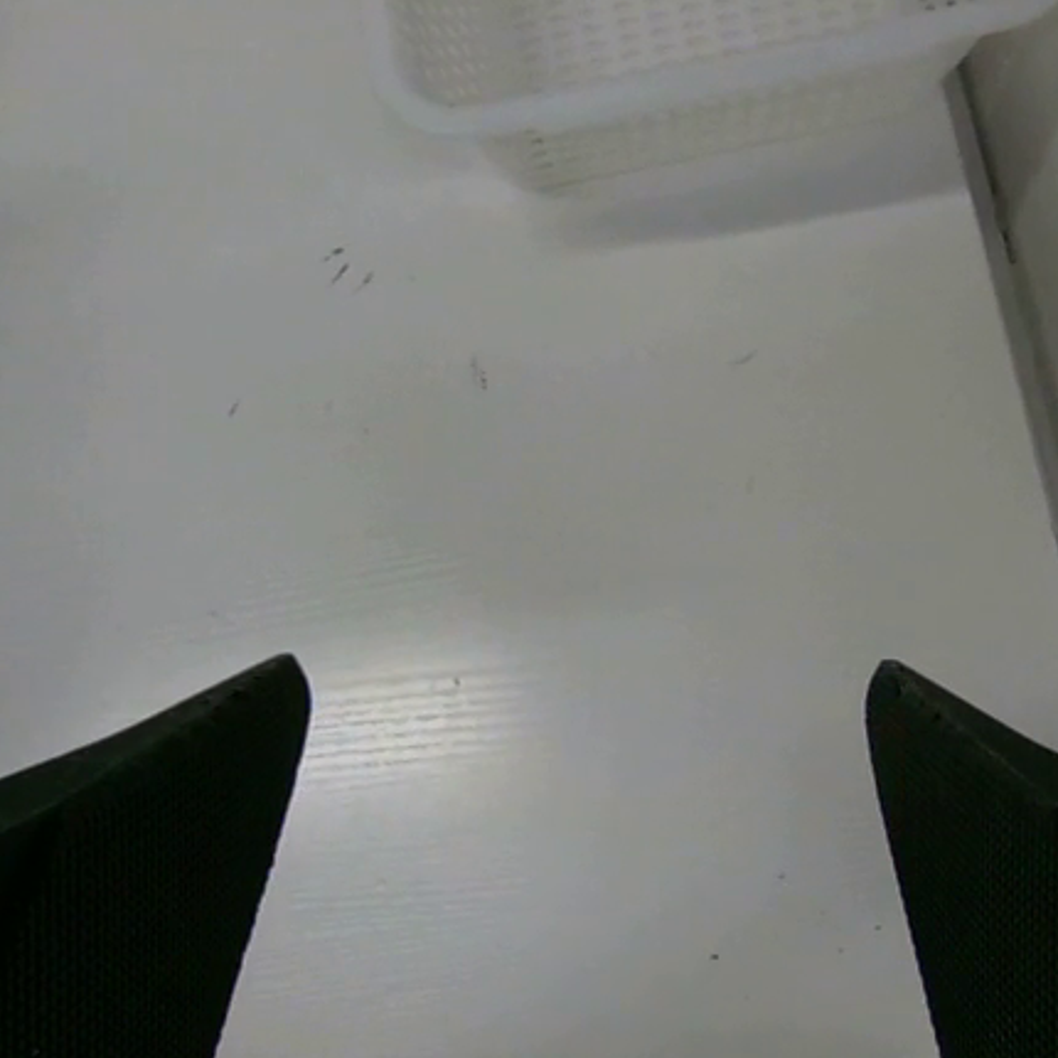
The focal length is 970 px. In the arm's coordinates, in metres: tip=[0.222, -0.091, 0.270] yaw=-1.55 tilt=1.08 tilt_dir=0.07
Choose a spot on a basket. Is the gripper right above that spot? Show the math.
Basket: at (478, 33)
Where the gripper would land: (680, 728)
Gap right in the image ≈ -0.087 m
Gap up in the image ≈ 0.317 m
Image right, in the arm's axes = (cos(yaw), sin(yaw)) = (cos(-1.55), sin(-1.55)) = (0.021, -1.000)
Image up, in the arm's axes = (-sin(yaw), cos(yaw)) = (1.000, 0.021)
Move = gap right × image right + gap up × image up = -0.087 × (0.021, -1.000) + 0.317 × (1.000, 0.021) = (0.315, 0.094) m
Target = tip + move = (0.222, -0.091) + (0.315, 0.094) = (0.537, 0.003) m
Length of the move = √(0.315² + 0.094²) = 0.329 m
Lined up (within 0.02 m)? 0.329 ≥ 0.02, so no
